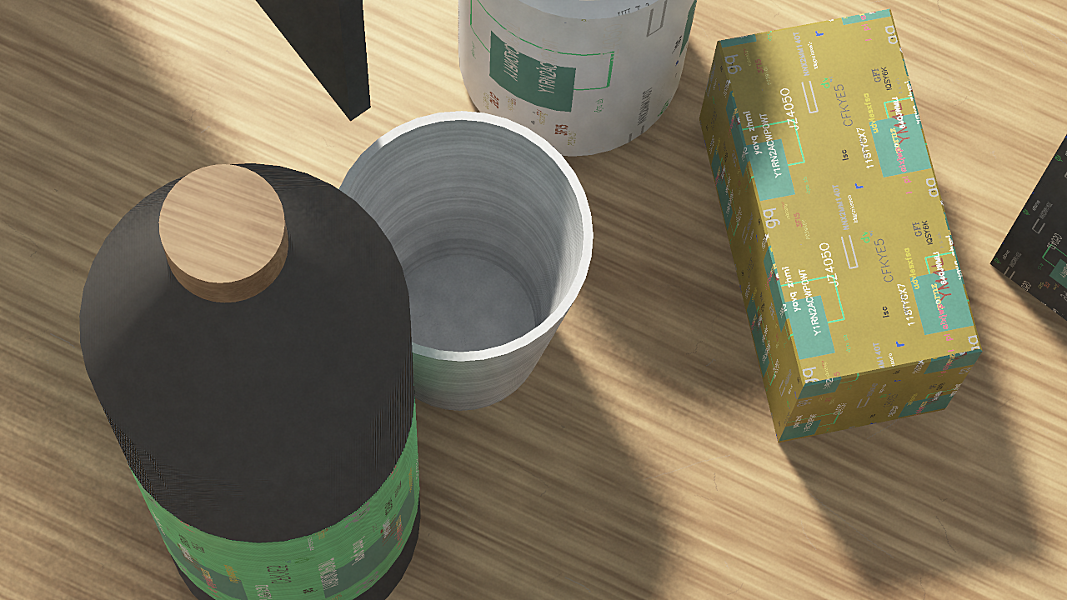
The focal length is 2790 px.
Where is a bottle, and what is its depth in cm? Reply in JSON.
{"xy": [261, 383], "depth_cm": 70.4}
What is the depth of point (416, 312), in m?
0.982
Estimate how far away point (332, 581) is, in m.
0.873
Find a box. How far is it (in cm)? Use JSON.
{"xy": [836, 226], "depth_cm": 92.0}
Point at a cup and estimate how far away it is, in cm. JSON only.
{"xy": [477, 247], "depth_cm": 98.0}
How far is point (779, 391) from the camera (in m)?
0.950
